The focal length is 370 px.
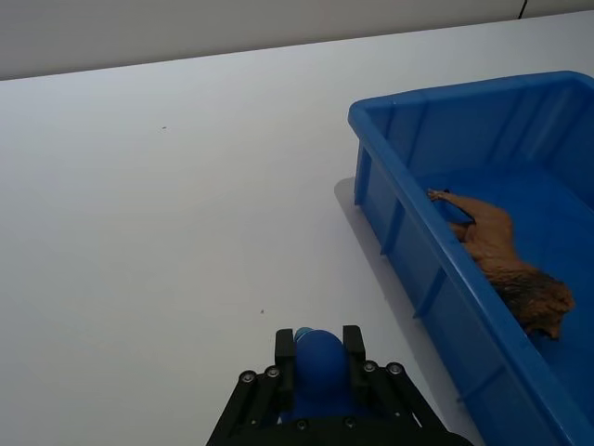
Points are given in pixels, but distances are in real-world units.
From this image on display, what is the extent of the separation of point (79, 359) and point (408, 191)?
18.1 centimetres

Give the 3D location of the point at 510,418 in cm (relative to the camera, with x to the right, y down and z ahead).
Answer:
(8.2, 7.8, 14.0)

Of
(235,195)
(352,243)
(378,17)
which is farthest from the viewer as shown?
(378,17)

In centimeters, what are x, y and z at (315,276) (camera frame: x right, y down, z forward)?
(1.0, 3.6, 22.3)

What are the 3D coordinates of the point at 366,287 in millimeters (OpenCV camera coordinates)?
(40, 42, 220)

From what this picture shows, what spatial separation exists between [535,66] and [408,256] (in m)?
0.36

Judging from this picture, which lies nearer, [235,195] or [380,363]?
[380,363]

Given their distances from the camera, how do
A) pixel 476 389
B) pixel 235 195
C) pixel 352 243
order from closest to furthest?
pixel 476 389 < pixel 352 243 < pixel 235 195

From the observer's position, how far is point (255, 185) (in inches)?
10.73

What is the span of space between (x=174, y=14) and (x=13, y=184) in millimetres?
238

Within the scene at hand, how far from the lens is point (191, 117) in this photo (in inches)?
12.92

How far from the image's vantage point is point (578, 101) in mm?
250

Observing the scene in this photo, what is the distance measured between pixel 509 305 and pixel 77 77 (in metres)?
0.42

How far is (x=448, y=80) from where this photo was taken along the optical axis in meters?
0.39

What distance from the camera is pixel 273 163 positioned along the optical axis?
0.29 metres

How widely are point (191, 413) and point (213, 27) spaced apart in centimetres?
38.4

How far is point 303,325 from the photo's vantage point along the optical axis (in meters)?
0.20

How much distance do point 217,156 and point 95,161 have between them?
0.309 ft

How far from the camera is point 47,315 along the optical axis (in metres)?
0.20

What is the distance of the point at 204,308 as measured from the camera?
0.675 ft

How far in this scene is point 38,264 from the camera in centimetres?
21.8

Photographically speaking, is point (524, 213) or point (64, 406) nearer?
point (64, 406)

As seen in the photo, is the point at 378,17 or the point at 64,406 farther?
the point at 378,17
